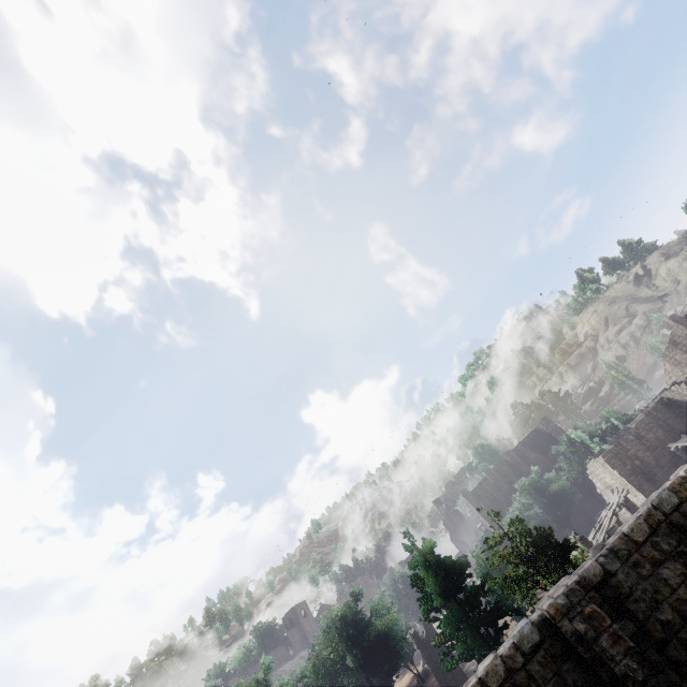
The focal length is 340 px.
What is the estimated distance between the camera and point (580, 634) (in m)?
8.11

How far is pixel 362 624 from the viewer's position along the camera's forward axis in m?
34.8

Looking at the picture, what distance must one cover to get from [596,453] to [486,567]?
2133 cm

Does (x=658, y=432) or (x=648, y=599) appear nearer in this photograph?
(x=648, y=599)

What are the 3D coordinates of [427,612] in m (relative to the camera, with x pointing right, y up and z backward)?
(5.57, -17.77, -22.70)

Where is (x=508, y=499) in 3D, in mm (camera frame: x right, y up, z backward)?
(25094, -23786, -52312)

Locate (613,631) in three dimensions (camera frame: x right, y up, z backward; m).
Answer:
(6.18, -6.59, -7.86)

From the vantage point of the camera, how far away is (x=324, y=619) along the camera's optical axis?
35.4 meters

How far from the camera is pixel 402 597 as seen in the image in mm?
59812

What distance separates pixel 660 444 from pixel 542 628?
35025 mm

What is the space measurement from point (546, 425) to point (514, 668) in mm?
60276

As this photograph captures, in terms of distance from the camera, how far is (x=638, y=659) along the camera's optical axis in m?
7.51

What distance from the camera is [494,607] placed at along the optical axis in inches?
816

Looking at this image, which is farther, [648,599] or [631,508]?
[631,508]

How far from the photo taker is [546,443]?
205 ft

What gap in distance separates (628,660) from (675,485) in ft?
15.1

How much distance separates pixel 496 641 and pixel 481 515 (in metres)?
34.8

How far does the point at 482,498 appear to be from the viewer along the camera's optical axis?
53.3 metres

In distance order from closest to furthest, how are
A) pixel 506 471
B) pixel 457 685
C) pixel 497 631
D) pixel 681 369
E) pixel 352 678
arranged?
pixel 497 631, pixel 352 678, pixel 457 685, pixel 681 369, pixel 506 471

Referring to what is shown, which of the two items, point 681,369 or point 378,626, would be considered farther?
point 681,369

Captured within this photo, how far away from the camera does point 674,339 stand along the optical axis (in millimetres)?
40656

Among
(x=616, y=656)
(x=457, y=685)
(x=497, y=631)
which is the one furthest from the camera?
(x=457, y=685)

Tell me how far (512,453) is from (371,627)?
33238mm
